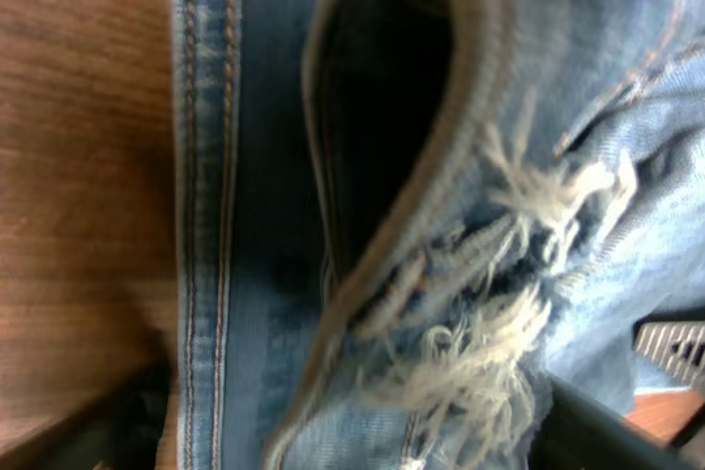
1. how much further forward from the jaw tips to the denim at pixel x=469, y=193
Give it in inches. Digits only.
1.1
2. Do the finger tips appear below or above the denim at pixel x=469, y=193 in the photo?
below
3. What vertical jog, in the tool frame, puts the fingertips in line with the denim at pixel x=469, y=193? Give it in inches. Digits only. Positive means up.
+1.4
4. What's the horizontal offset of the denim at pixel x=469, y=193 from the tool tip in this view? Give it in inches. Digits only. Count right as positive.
+1.2
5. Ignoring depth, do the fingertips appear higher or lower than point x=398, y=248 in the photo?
lower
